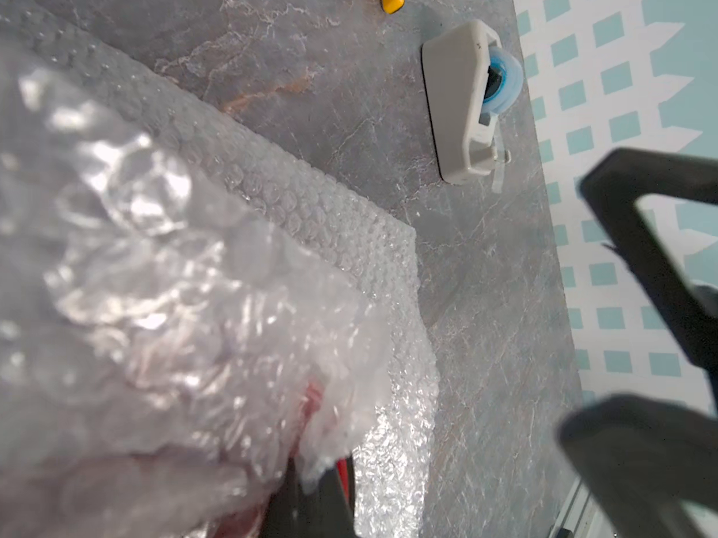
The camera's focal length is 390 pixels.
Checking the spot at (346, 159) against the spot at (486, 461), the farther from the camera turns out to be the spot at (486, 461).
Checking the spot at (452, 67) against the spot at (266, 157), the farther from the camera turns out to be the spot at (452, 67).
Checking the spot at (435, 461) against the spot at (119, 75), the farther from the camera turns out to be the spot at (435, 461).
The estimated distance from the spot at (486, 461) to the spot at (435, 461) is 8.4cm.
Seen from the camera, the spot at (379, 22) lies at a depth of 30.2cm.
